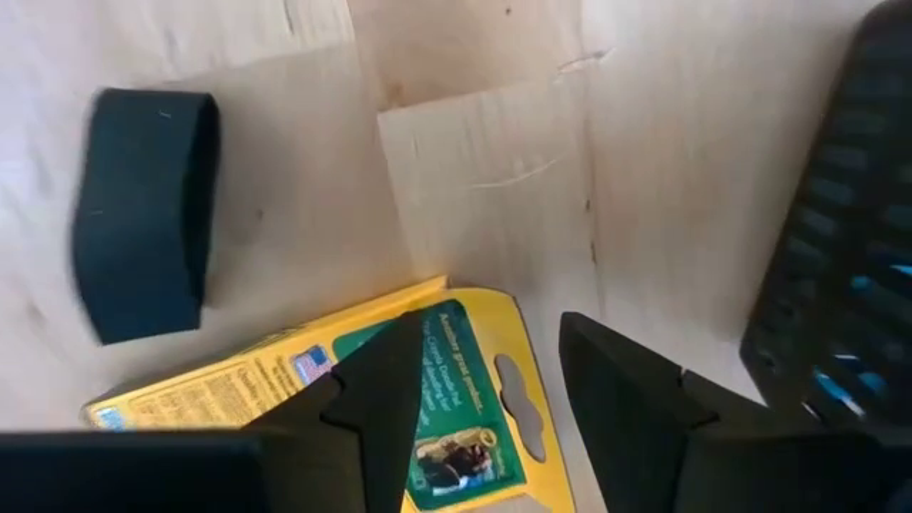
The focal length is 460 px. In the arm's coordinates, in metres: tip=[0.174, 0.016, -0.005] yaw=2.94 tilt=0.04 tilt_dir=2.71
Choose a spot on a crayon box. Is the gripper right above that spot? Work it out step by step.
Crayon box: pixel (453, 378)
Going straight down, the gripper lands at: (498, 333)
Error right in the picture ≈ -0.011 m
Error up in the picture ≈ -0.013 m
Picture right, in the arm's axes = (cos(yaw), sin(yaw)) = (cos(2.94), sin(2.94)) = (-0.980, 0.200)
Picture up, in the arm's axes = (-sin(yaw), cos(yaw)) = (-0.200, -0.980)
Move = error right × picture right + error up × picture up = -0.011 × (-0.980, 0.200) + (-0.013) × (-0.200, -0.980) = (0.013, 0.011) m
New position = tip + move = (0.174, 0.016) + (0.013, 0.011) = (0.187, 0.027) m
Distance to move = √(0.013² + 0.011²) = 0.017 m
Lined up (within 0.02 m)? 0.017 < 0.02, so yes
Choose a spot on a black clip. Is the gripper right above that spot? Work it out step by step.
Black clip: pixel (143, 214)
Going straight down, the gripper lands at: (498, 333)
Error right in the picture ≈ -0.072 m
Error up in the picture ≈ 0.031 m
Picture right, in the arm's axes = (cos(yaw), sin(yaw)) = (cos(2.94), sin(2.94)) = (-0.980, 0.200)
Picture up, in the arm's axes = (-sin(yaw), cos(yaw)) = (-0.200, -0.980)
Move = error right × picture right + error up × picture up = -0.072 × (-0.980, 0.200) + 0.031 × (-0.200, -0.980) = (0.064, -0.045) m
New position = tip + move = (0.174, 0.016) + (0.064, -0.045) = (0.238, -0.029) m
Distance to move = √(0.064² + (-0.045)²) = 0.078 m
Lined up (within 0.02 m)? 0.078 ≥ 0.02, so no
